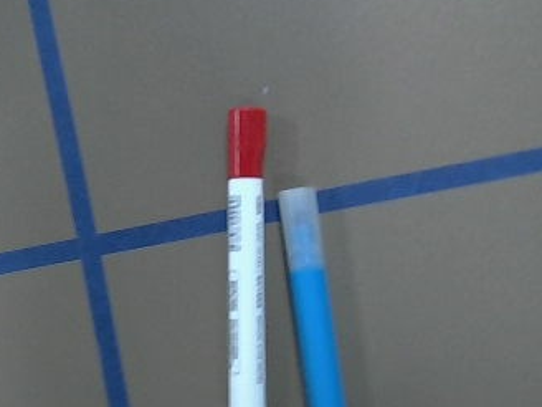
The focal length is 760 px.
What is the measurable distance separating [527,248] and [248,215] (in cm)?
11.6

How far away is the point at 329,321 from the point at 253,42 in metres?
0.13

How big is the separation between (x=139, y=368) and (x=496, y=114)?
7.44 inches

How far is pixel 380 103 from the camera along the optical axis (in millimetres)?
337

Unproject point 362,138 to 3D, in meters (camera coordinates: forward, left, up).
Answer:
(0.337, -0.039, 0.028)

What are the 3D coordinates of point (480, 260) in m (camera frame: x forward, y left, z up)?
(0.332, -0.086, -0.024)

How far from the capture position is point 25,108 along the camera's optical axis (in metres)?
0.35

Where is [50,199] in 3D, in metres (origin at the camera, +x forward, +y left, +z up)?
(0.347, 0.103, 0.002)

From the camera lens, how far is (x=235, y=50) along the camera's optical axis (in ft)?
1.12

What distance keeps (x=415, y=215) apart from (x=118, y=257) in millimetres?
132

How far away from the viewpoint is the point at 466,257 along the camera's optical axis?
1.090ft

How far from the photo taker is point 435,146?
0.34 metres

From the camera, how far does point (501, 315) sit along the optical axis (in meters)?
0.33

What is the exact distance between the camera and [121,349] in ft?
1.12

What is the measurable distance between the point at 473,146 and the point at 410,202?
0.03 meters

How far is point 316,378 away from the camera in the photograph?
1.058ft

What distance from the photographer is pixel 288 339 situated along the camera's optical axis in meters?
0.34

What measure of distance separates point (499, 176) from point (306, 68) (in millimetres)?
93
